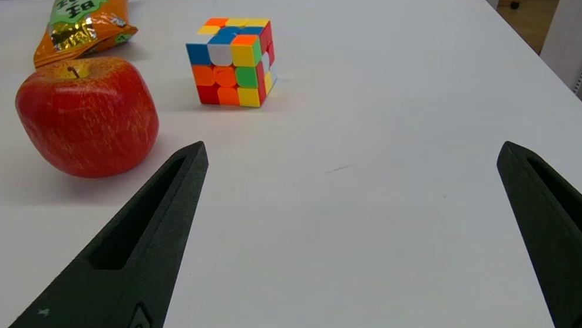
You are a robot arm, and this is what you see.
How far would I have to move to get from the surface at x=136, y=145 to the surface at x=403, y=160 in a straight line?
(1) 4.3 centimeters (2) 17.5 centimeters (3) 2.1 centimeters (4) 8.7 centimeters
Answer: 2
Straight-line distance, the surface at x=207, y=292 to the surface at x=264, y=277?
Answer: 2.8 centimeters
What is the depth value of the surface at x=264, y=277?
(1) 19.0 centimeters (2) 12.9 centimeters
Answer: 1
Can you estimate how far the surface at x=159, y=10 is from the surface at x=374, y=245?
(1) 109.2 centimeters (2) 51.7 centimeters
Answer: 2
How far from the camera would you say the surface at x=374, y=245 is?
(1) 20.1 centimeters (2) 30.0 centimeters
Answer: 1
